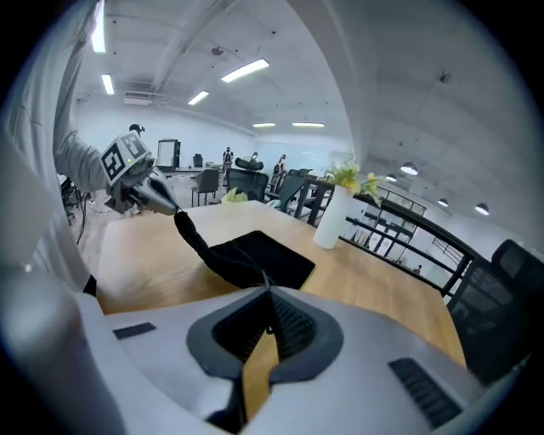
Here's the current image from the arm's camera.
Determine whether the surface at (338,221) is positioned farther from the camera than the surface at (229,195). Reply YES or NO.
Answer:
NO
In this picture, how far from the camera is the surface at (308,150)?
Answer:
Roughly 4.645 m
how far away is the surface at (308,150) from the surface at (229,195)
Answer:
Roughly 4.625 m
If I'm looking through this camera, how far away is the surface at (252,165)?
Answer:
Roughly 1.479 m
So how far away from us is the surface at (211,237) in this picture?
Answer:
Roughly 0.381 m
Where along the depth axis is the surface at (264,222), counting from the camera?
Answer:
Roughly 0.575 m
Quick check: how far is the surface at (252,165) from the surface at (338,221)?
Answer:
Roughly 1.344 m
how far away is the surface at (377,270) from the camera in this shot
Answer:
Roughly 0.394 m
